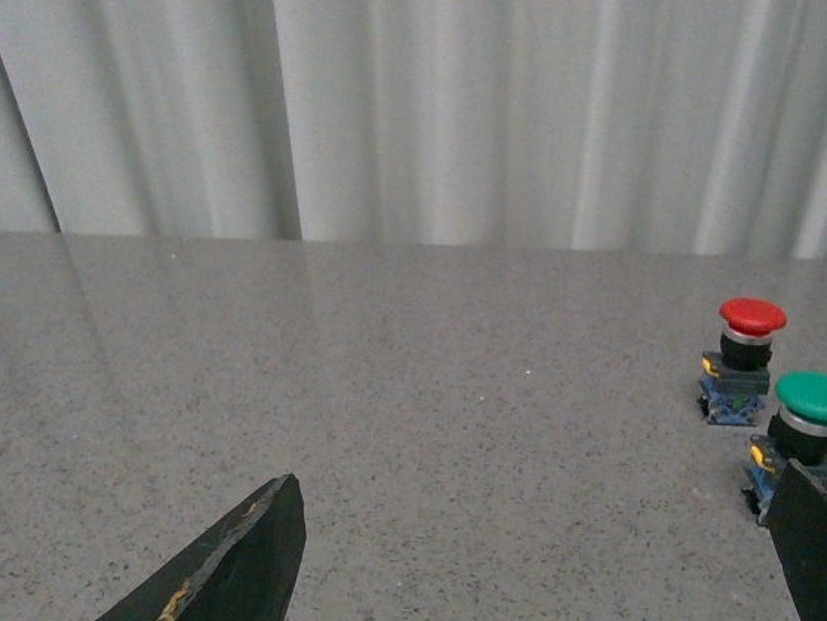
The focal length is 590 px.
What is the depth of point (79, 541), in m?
0.291
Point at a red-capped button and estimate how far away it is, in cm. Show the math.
Position in the image: (756, 317)
Opposite edges: (719, 312), (786, 322)
Apparent size = sqrt((786 - 719)**2 + (322 - 312)**2) = 68 px
Actual size ~ 3.8 cm
Distance from the camera = focal length * actual size / apparent size = 590 * 3.8 / 68 = 33.0 cm
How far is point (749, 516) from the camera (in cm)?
31.0
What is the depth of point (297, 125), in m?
0.631
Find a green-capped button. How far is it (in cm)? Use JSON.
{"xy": [818, 396], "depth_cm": 27.5}
